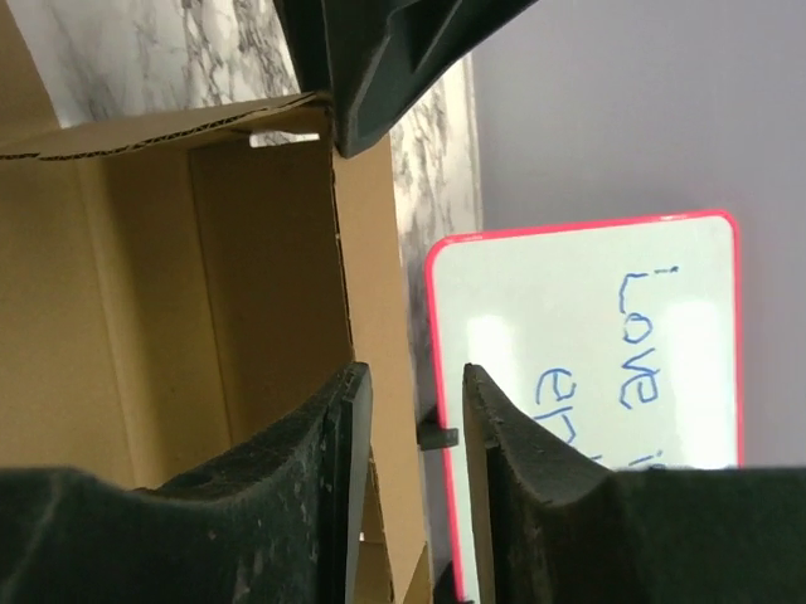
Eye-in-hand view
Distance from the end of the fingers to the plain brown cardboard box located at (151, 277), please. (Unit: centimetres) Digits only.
12.6
